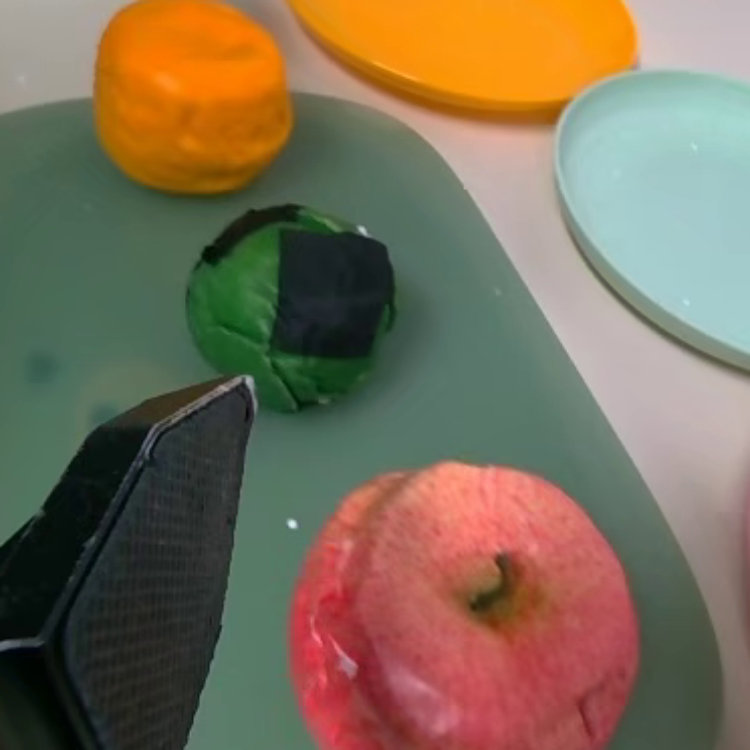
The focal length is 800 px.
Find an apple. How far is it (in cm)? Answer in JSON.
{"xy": [464, 638], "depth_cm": 16.0}
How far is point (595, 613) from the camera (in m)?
0.170
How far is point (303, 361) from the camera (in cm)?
22.6
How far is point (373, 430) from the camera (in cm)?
26.1
